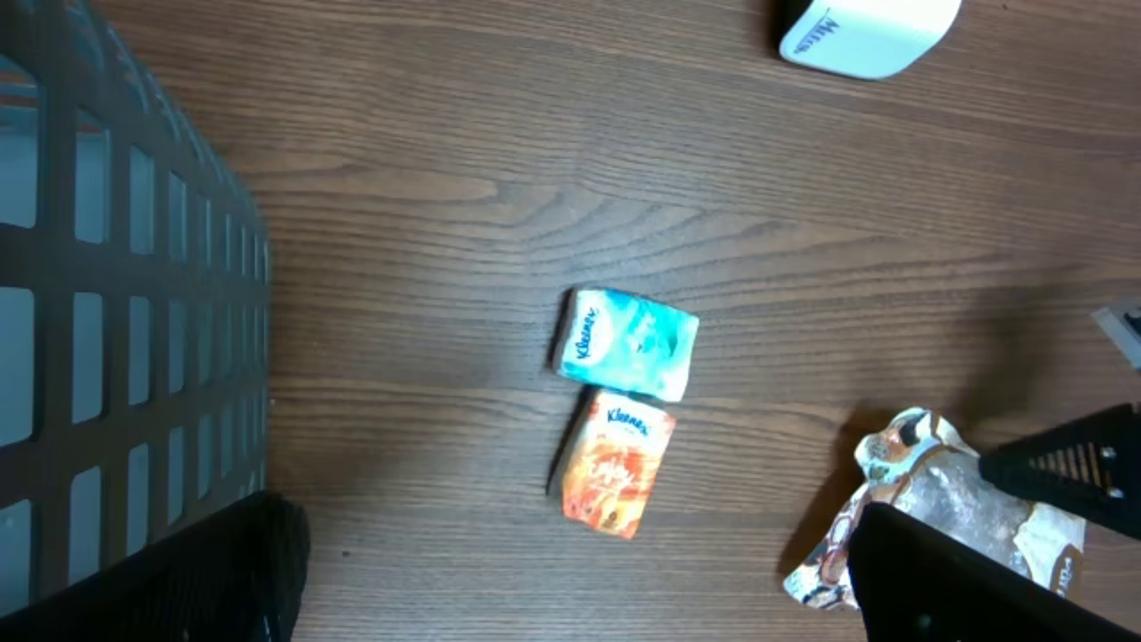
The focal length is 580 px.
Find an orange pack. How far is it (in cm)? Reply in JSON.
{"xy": [615, 452], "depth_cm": 32.9}
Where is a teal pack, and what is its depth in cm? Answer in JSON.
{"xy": [624, 350], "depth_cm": 32.7}
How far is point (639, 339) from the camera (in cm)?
32.9
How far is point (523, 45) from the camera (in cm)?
34.5
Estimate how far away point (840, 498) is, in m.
0.389
